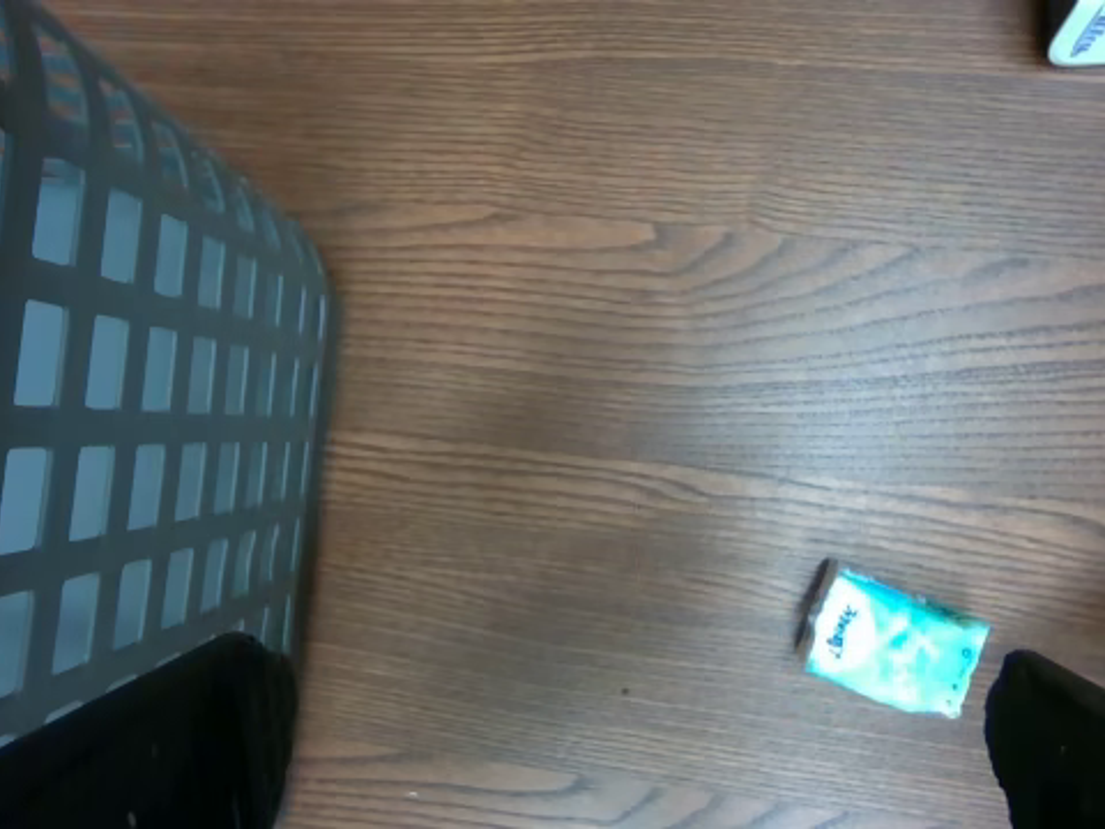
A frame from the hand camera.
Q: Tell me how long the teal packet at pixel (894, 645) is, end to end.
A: approximately 7.6cm
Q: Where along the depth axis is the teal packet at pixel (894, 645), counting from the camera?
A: approximately 34.3cm
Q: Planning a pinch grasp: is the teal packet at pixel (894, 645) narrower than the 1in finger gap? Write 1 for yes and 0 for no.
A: 0
